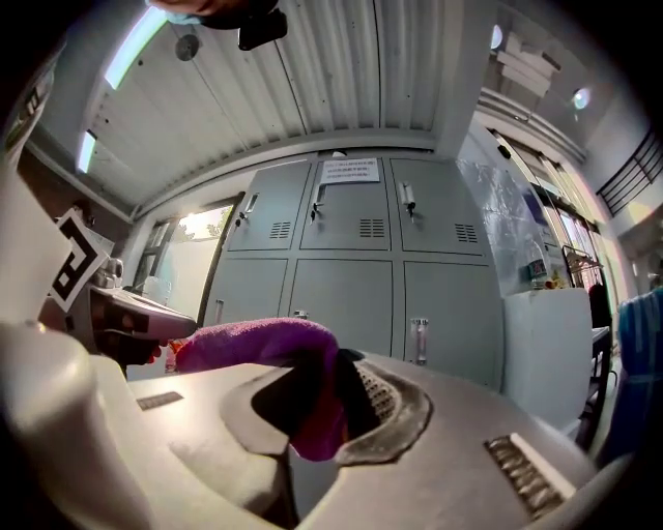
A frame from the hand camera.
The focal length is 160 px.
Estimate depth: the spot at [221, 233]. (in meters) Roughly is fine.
1.57 m.
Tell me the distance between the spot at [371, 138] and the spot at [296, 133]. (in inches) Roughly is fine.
29 in.
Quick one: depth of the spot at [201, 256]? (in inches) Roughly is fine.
60 in.
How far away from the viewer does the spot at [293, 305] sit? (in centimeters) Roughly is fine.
40 cm.
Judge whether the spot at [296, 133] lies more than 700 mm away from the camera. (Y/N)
Y.
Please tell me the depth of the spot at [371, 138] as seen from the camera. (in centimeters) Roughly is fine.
113 cm.
